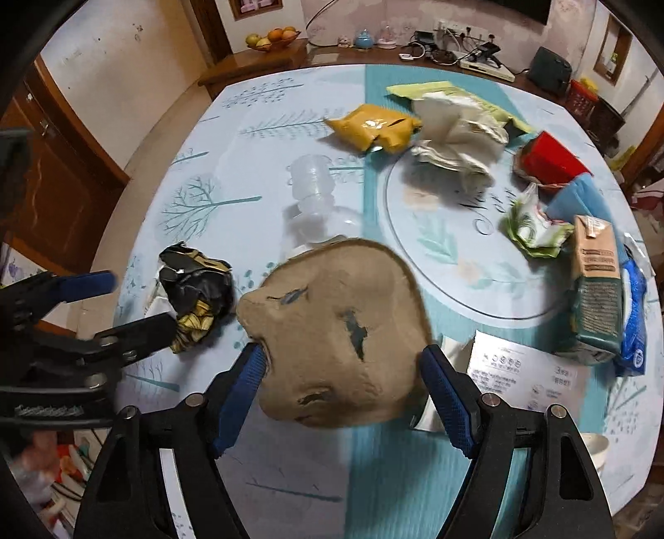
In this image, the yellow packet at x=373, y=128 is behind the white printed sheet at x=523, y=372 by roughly 7 centimeters.
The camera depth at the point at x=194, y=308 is 14 centimeters.
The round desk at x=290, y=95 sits 27 centimeters from the camera.
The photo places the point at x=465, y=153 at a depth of 16 centimeters.
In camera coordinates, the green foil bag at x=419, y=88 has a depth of 24 centimeters.
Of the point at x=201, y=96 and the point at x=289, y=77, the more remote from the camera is the point at x=201, y=96.
